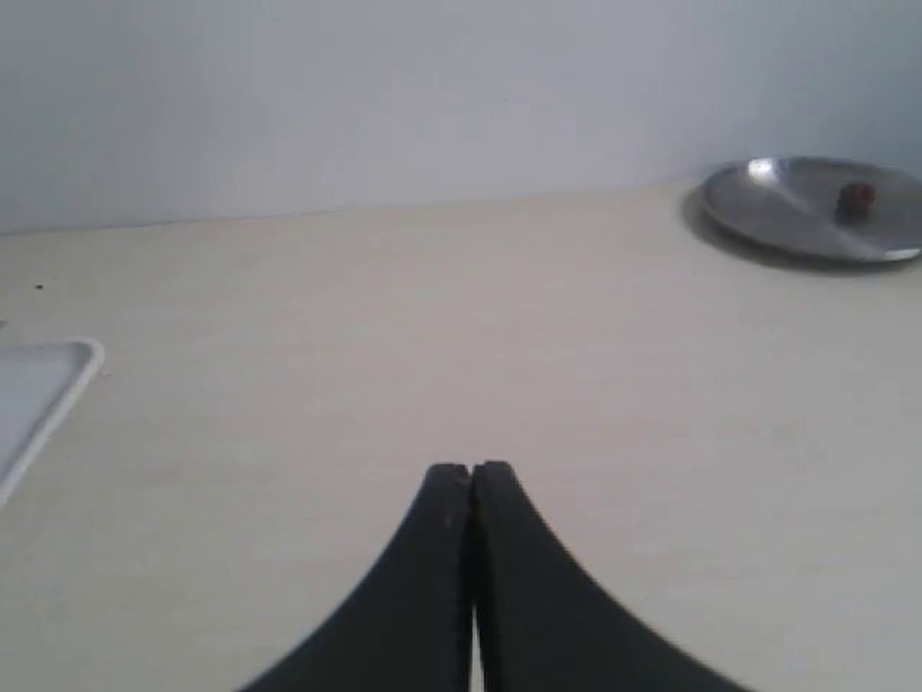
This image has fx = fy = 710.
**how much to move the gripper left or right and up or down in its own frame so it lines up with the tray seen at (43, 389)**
Shift 0.257 m left and 0.125 m down.

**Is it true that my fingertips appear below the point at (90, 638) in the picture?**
No.

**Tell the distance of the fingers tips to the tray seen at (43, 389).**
0.419 m from the fingertips.

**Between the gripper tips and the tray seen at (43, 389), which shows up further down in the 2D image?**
In the 2D image, the gripper tips appear further down.

